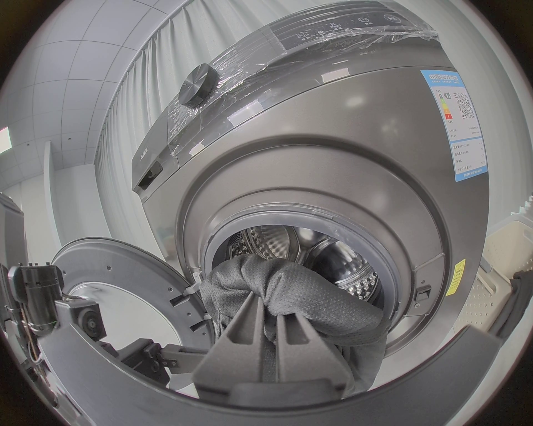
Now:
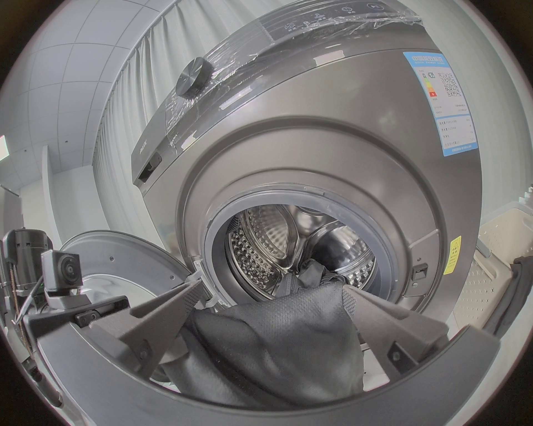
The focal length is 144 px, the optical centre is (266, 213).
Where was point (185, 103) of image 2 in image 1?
[188, 112]
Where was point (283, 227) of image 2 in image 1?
[284, 237]
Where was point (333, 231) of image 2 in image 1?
[335, 244]
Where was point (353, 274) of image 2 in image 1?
[353, 287]
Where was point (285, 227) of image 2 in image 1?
[286, 237]
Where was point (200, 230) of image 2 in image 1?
[200, 244]
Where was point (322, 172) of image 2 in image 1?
[331, 195]
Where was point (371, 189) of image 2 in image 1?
[381, 214]
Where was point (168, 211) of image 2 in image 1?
[168, 222]
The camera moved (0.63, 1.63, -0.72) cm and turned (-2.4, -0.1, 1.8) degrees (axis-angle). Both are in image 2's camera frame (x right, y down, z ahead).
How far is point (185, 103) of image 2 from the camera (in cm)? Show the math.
In image 1: (188, 112)
Lens distortion: too large to triangulate
Estimated depth ≈ 14.8 cm
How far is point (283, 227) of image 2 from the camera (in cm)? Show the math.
In image 1: (284, 237)
Lens distortion: small
With the camera's turn undone = (284, 237) rotated by (2.4, 0.1, -1.8) degrees = (285, 230)
Shift in y = 230 − 227 = 3 px, too small to triangulate
Estimated depth ≈ 50.3 cm
